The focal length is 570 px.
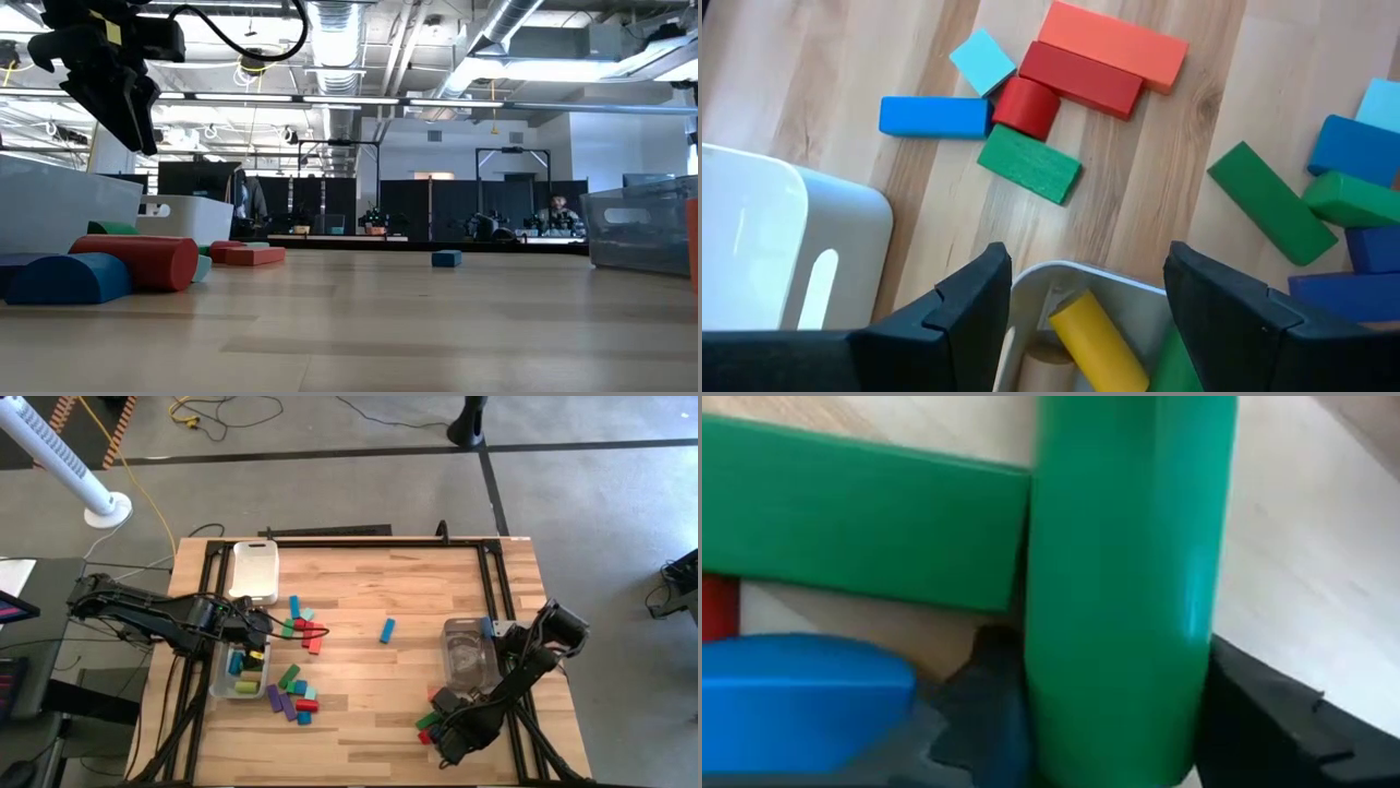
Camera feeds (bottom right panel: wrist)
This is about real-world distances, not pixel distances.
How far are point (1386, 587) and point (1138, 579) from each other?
2.45 inches

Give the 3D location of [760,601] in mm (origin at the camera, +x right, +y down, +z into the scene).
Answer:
(-52, 1, 101)

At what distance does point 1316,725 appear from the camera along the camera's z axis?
68 millimetres

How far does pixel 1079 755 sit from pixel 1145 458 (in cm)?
4.5

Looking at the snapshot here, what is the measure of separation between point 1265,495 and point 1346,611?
0.097 ft

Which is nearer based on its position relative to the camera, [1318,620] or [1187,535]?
[1187,535]

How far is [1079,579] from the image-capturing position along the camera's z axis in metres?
0.082

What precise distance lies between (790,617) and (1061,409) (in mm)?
61

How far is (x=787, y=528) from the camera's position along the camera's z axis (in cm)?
8.5

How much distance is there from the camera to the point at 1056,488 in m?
0.082

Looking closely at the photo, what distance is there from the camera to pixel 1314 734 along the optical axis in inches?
2.61

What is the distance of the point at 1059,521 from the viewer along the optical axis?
0.270ft

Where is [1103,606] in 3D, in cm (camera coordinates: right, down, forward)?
(0.8, 0.2, 8.2)

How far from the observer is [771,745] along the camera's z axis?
0.085 metres

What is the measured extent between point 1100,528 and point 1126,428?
0.55 inches

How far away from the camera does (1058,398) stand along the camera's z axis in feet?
0.261

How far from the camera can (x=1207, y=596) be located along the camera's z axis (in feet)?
0.280

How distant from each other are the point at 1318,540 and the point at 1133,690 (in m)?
0.051

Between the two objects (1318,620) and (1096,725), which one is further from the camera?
(1318,620)

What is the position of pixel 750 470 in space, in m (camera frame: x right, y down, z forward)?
(-0.044, -0.018, 0.082)
